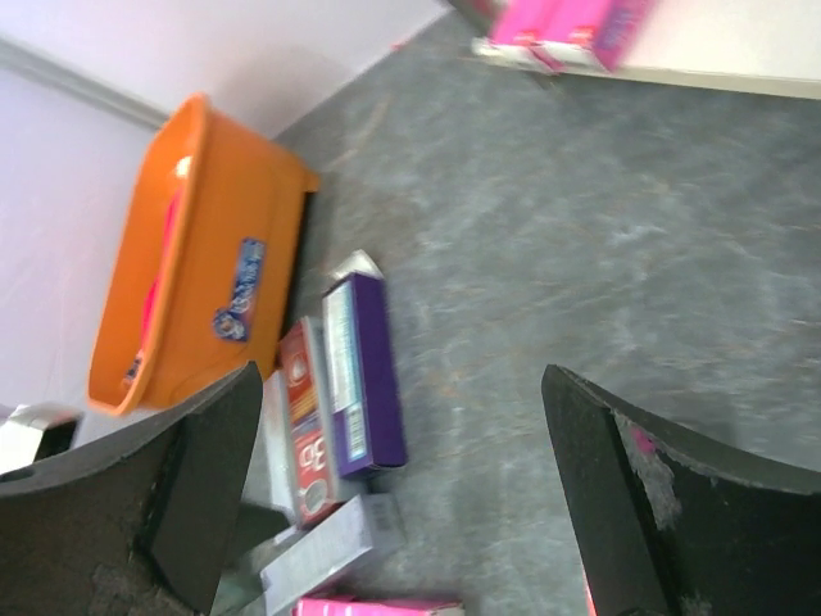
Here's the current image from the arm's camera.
Q: Under 36 centimeters from my fingertips to the purple carton at 368,433?
1. No 2. Yes
A: 2.
Q: The pink carton at 588,32 - right of the hand or not?
1. No 2. Yes
A: 2.
Q: Given the gripper's current pointing direction, how far ahead of the fingertips is the pink carton at 588,32?
1. 40.5 centimeters 2. 20.0 centimeters
A: 2.
